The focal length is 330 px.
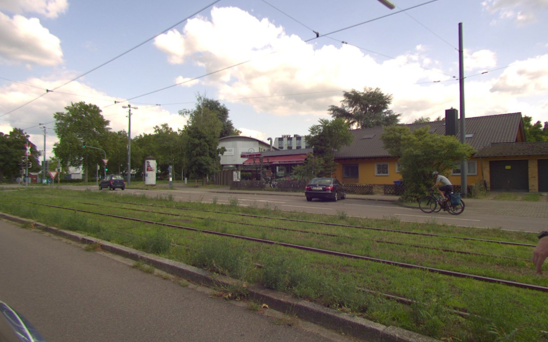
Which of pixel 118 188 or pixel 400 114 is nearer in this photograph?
pixel 118 188

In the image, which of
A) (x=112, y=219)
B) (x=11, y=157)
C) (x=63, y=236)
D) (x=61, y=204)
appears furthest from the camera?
(x=11, y=157)

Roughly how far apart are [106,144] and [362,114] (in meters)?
58.1

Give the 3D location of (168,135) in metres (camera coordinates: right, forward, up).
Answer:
(-23.23, 73.33, 7.73)

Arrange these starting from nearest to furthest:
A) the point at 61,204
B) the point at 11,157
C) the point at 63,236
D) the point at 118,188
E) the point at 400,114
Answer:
the point at 63,236
the point at 61,204
the point at 118,188
the point at 400,114
the point at 11,157

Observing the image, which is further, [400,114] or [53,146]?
[53,146]

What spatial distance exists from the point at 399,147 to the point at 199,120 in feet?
116

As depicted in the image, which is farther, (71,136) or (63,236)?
(71,136)

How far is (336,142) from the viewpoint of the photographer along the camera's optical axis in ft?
110

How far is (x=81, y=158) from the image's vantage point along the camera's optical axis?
79.5 metres

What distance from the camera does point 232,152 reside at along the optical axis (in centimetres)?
7002

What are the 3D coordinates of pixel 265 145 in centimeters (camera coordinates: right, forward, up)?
(-193, 7621, 571)

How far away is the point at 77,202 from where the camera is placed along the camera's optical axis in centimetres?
1979

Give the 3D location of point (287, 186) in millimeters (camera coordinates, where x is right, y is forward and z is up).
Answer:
(1282, 30955, -1449)

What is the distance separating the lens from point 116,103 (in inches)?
714

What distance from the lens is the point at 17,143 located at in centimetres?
8110

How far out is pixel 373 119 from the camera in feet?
187

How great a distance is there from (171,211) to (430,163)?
13.9m

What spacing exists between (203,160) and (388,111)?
123 ft

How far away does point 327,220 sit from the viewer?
1044cm

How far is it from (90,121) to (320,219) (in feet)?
258

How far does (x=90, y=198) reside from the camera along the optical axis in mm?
23316

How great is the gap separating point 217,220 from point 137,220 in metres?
2.98
